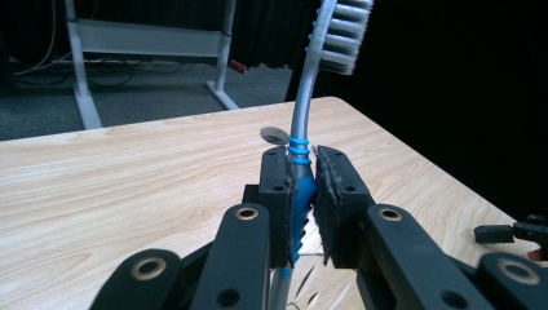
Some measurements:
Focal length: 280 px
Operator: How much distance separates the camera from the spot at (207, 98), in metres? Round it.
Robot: 1.77
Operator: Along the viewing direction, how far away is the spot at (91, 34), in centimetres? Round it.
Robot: 128
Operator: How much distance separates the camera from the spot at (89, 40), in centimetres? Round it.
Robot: 130
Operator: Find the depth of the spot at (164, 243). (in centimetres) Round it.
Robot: 26
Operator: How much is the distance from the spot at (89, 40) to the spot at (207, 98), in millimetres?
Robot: 667
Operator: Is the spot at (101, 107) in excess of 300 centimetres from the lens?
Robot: No
